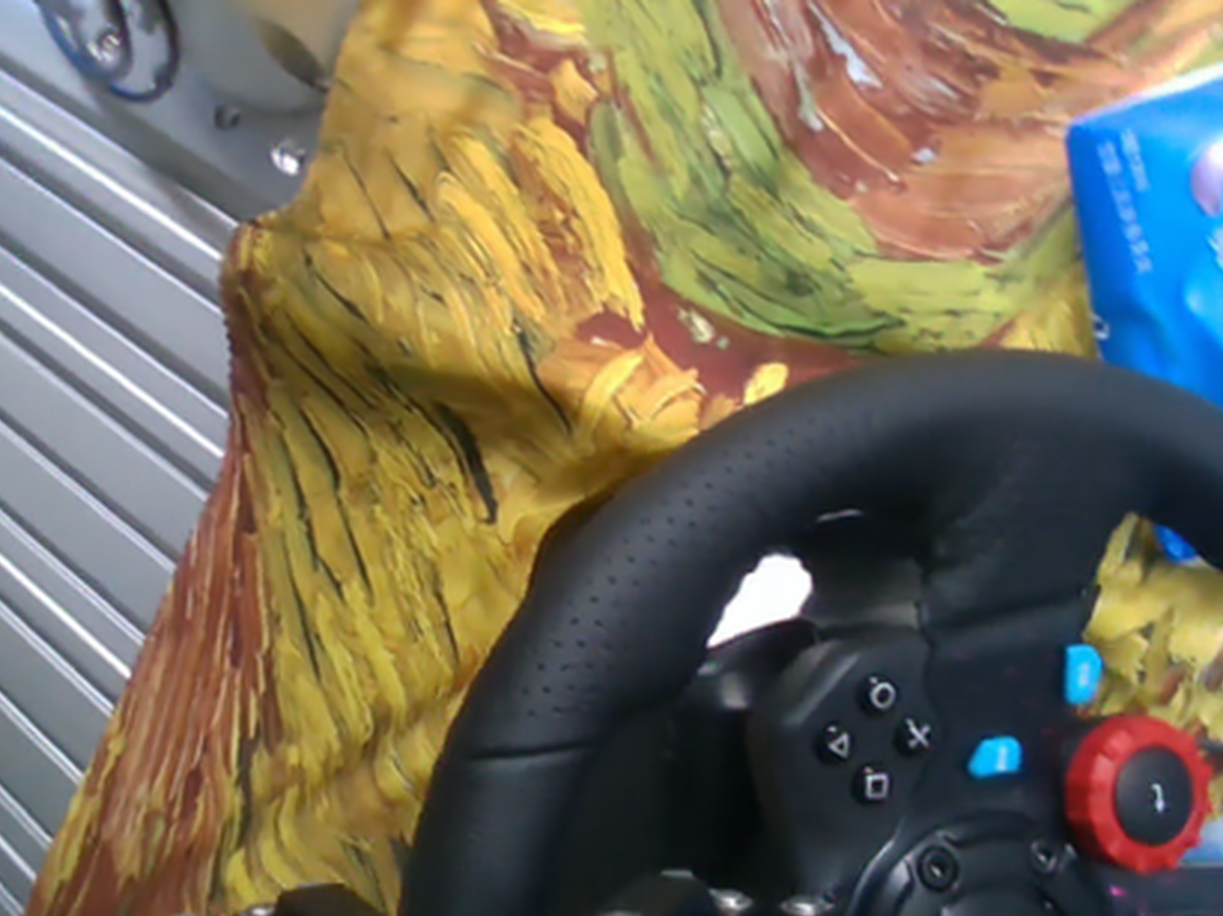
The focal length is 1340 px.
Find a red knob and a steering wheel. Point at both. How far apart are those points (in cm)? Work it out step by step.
Red knob: at (1137, 771), depth ≈ 31.9 cm
Steering wheel: at (1003, 449), depth ≈ 30.0 cm
Difference in the image plane ≈ 8.4 cm
Depth difference = 31.9 − 30.0 = 1.9 cm
Straight-line distance = √(difference in the image plane² + depth difference²) = √(8.4² + 1.9²) = 8.6 cm
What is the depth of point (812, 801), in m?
0.31
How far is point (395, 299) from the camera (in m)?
0.56
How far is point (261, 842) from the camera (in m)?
0.63
